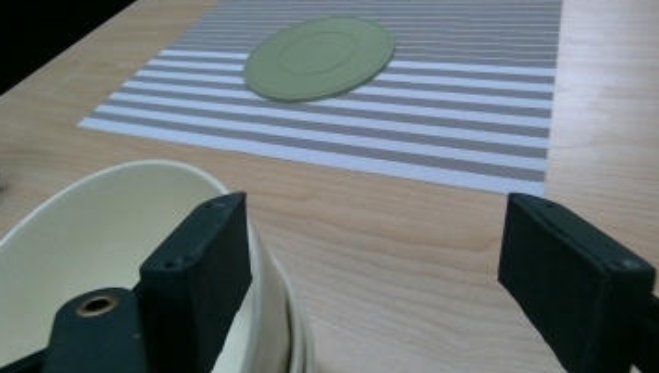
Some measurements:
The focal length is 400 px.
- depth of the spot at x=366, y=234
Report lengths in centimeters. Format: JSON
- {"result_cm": 26.4}
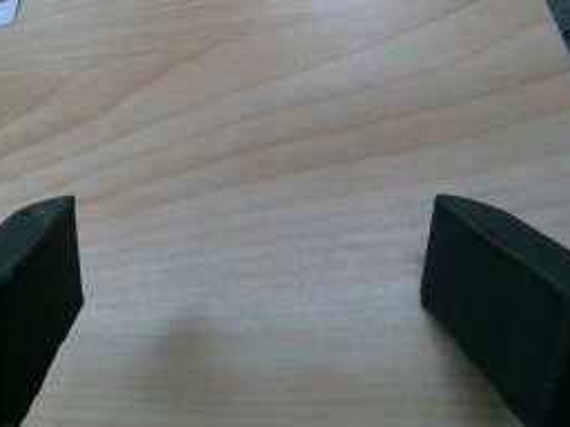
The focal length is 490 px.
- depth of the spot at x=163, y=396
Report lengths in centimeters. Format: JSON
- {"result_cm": 11.0}
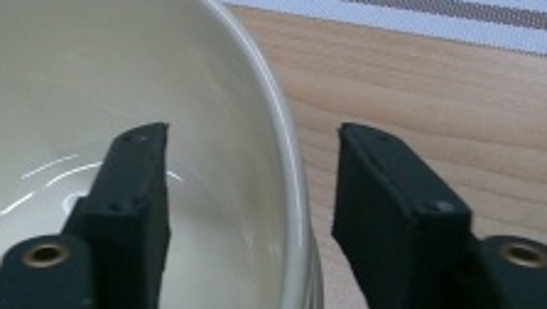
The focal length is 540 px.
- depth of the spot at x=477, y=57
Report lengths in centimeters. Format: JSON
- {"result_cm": 24.0}
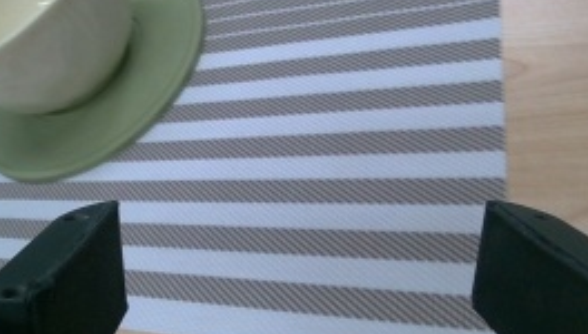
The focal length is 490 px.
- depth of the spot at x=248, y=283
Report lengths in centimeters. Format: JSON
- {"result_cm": 18.8}
